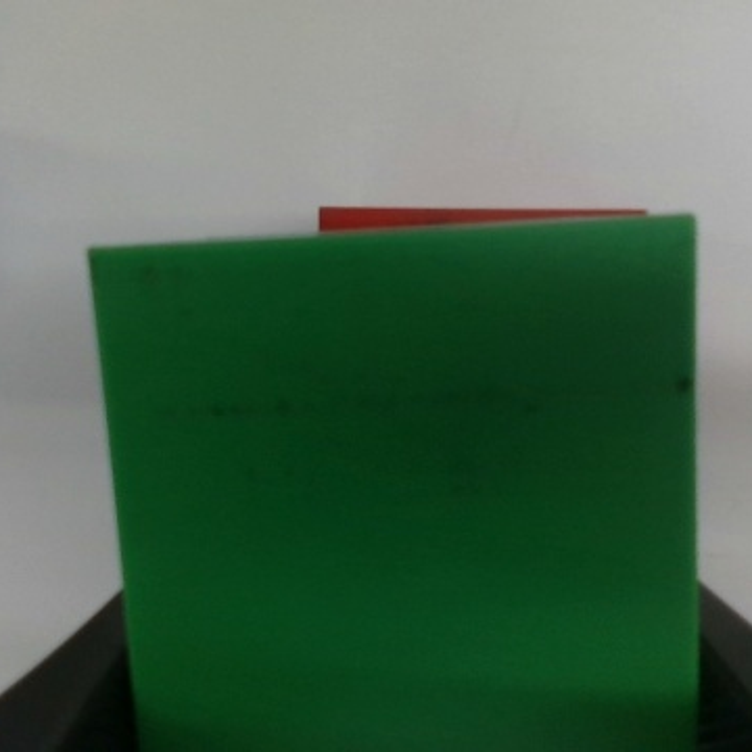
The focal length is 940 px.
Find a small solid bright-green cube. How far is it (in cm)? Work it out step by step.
Position in the image: (400, 397)
Opposite edges: (115, 487), (693, 484)
Size in pixels = √((693 - 115)² + (487 - 484)²) = 578 px
Actual size ≈ 5.2 cm
Depth = focal length · actual size / size in pixels = 940 · 5.2 / 578 = 8.5 cm
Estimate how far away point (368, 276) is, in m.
0.083
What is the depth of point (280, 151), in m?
0.187
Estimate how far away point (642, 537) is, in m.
0.086
